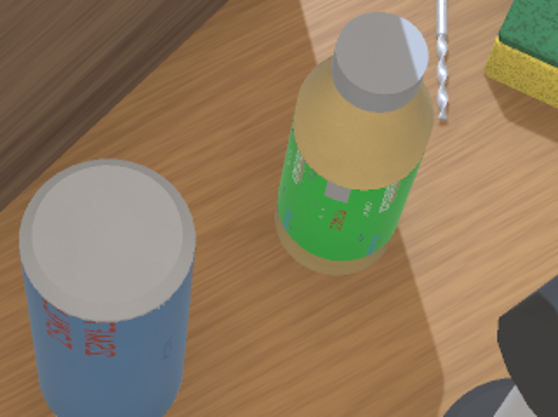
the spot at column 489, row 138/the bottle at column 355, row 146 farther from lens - the spot at column 489, row 138
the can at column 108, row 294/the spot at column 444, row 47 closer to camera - the can at column 108, row 294
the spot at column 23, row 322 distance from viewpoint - 0.64 m
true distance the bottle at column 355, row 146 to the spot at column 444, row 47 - 0.15 m
